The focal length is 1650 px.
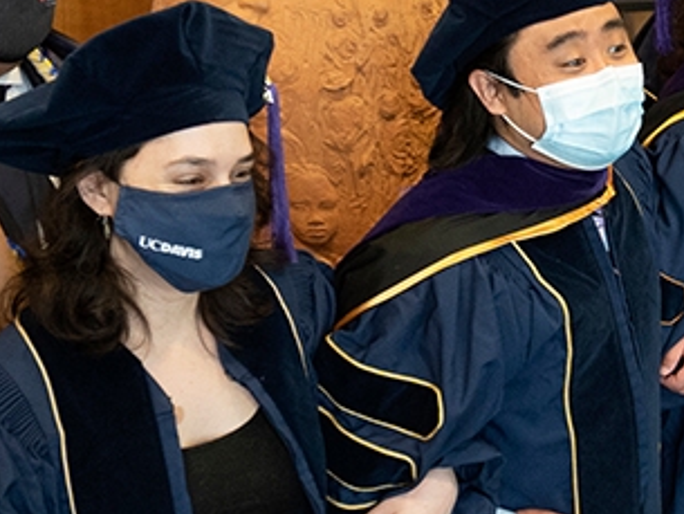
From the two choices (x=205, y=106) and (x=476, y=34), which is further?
(x=476, y=34)

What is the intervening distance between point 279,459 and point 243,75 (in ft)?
1.62

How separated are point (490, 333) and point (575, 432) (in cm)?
22

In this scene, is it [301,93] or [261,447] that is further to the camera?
[301,93]

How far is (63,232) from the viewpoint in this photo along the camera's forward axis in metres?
2.05

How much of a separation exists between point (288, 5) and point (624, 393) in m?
1.13

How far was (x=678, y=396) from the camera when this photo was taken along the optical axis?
9.33 feet

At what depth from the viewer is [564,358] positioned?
8.00ft

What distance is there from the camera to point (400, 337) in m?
2.36

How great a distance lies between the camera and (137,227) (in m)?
2.00

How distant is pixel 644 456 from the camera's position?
2.56 metres

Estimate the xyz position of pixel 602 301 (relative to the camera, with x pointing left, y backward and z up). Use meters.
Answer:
(-0.39, -2.49, -0.07)

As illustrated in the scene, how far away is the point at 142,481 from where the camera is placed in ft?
6.49

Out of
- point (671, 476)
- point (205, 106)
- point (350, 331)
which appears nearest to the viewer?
point (205, 106)

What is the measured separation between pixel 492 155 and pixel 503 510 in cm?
54

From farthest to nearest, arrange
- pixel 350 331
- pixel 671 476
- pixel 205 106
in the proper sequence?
pixel 671 476 → pixel 350 331 → pixel 205 106

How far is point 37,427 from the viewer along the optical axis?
1.94m

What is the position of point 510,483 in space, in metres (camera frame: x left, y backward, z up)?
(-0.25, -2.49, -0.34)

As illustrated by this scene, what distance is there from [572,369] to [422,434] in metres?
0.26

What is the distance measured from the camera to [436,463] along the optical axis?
2.38 m

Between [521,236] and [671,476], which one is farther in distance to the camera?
[671,476]

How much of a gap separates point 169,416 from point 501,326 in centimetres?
60

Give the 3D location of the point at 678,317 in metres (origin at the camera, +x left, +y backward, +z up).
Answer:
(-0.59, -2.89, -0.11)
